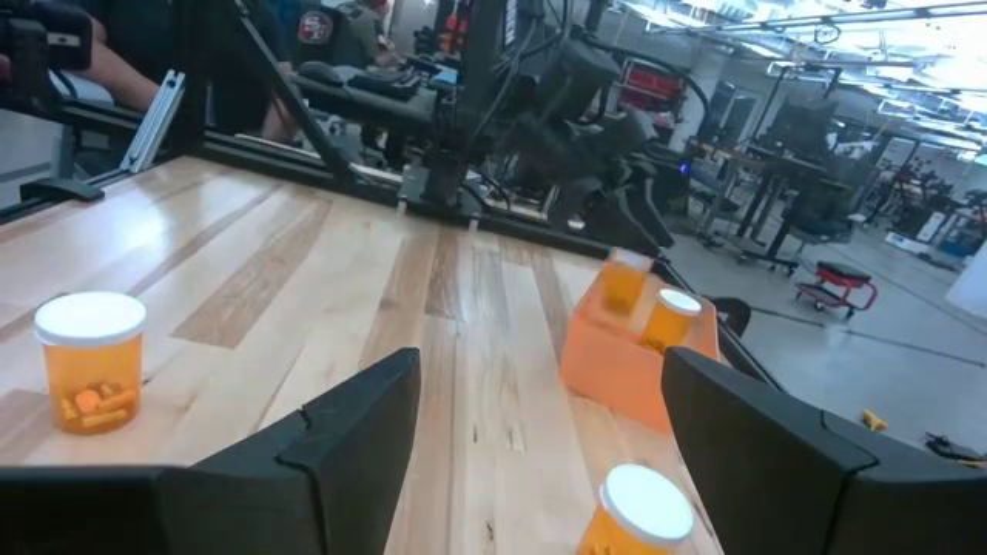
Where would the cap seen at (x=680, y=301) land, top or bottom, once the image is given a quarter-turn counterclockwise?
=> Top.
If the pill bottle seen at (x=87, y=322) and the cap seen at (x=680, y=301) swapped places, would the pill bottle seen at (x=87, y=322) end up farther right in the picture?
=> Yes.
